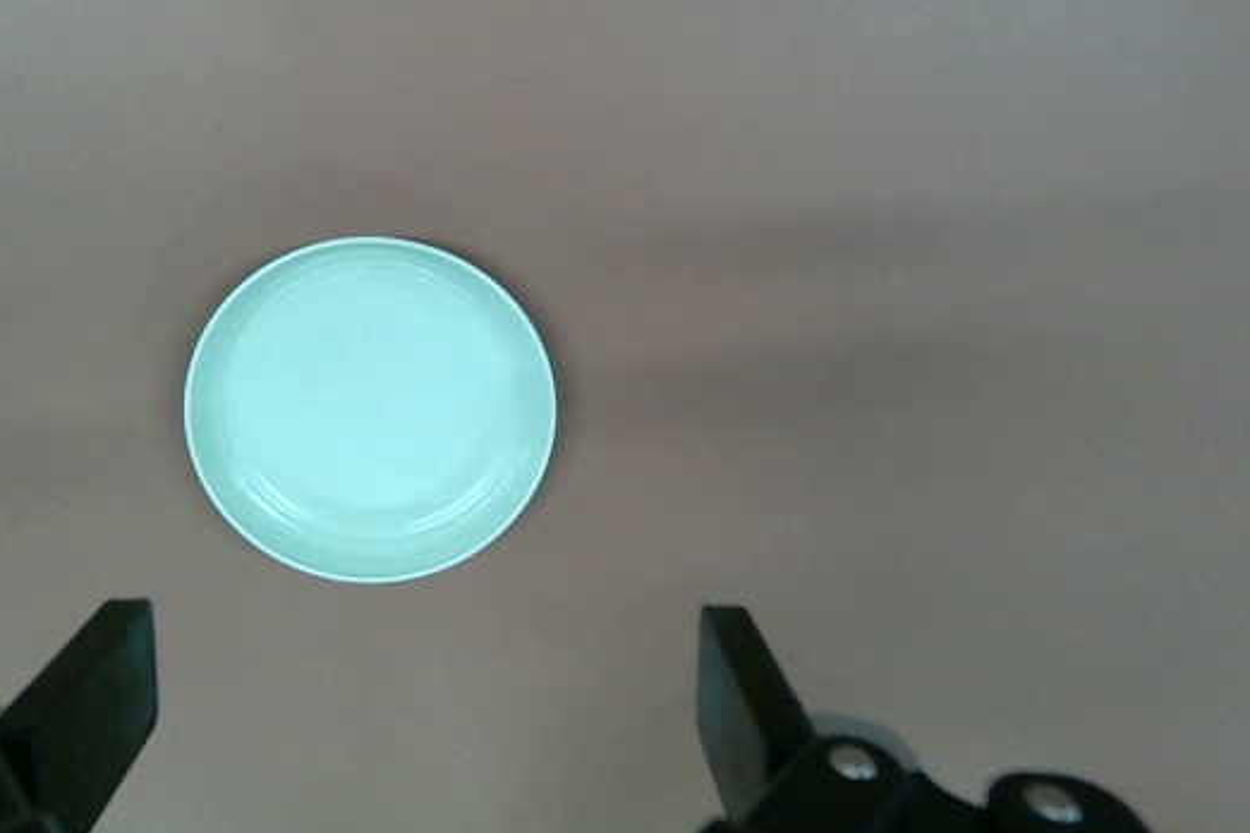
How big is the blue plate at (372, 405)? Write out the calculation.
True size ~ 19.8 cm
Edge pixels: (185, 409), (554, 409)
Size in pixels = 554 - 185 = 369 px
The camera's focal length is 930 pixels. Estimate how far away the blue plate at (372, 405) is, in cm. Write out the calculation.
Distance = focal length * true size / size in pixels = 930 * 19.8 / 369 = 49.9 cm
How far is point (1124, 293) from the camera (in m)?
0.529
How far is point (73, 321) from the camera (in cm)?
50.2
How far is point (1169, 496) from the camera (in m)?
0.562
